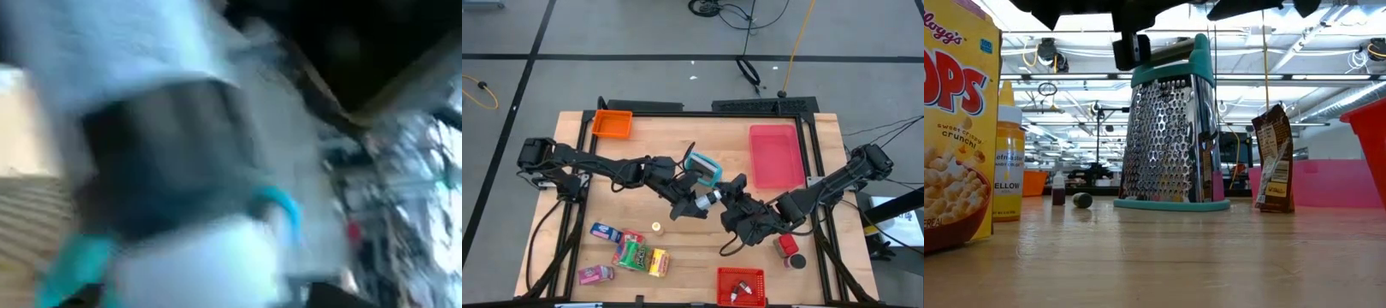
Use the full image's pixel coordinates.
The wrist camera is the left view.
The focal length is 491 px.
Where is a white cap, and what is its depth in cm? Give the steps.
Pixel: (200, 284)
Edges: (119, 301), (282, 257)
Span in pixels = √((282 − 119)² + (301 − 257)²) = 169 px
True span ≈ 2.8 cm
Depth = focal length × true span ÷ span in pixels = 491 × 2.8 ÷ 169 = 8.1 cm
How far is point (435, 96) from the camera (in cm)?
12.9
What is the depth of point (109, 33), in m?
0.076
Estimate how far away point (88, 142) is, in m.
0.075
